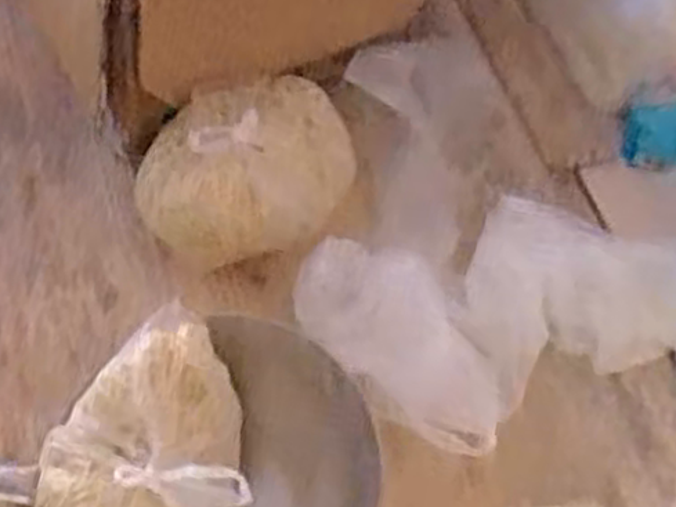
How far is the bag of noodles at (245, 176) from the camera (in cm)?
83.8
